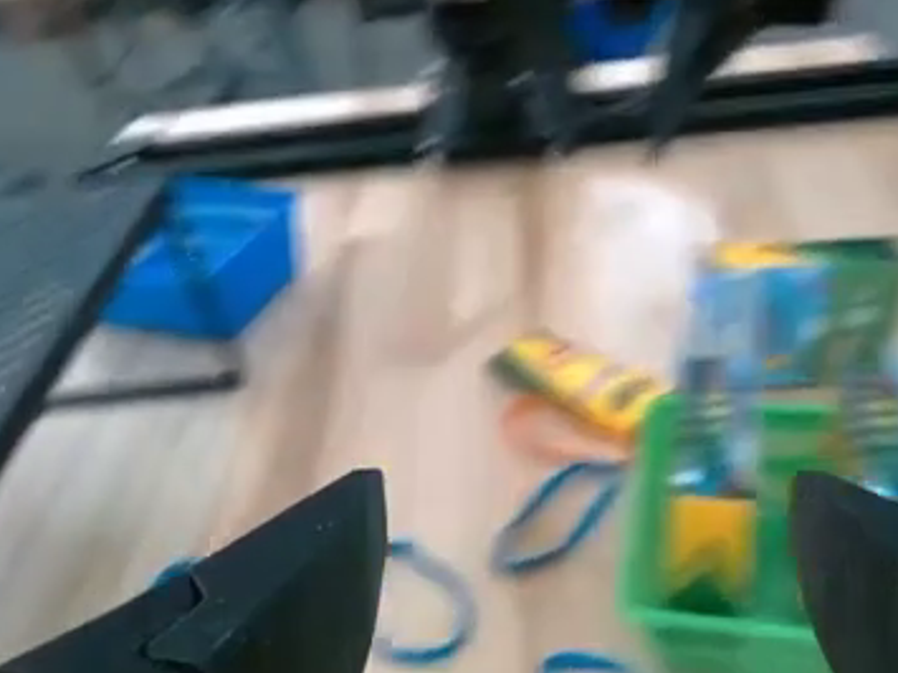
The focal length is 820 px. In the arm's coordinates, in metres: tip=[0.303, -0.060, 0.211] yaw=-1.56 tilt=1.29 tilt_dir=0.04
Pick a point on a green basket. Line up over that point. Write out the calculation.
Green basket: at (757, 646)
Spot straight below the gripper: below the image
Error right in the image ≈ 0.051 m
Error up in the image ≈ 0.100 m
Image right, in the arm's axes = (cos(yaw), sin(yaw)) = (cos(-1.56), sin(-1.56)) = (0.011, -1.000)
Image up, in the arm's axes = (-sin(yaw), cos(yaw)) = (1.000, 0.011)
Move = error right × image right + error up × image up = 0.051 × (0.011, -1.000) + 0.100 × (1.000, 0.011) = (0.101, -0.050) m
Target = tip + move = (0.303, -0.060) + (0.101, -0.050) = (0.404, -0.110) m
Length of the move = √(0.101² + (-0.050)²) = 0.113 m
Lined up before the move (within 0.02 m)? 0.113 ≥ 0.02, so no
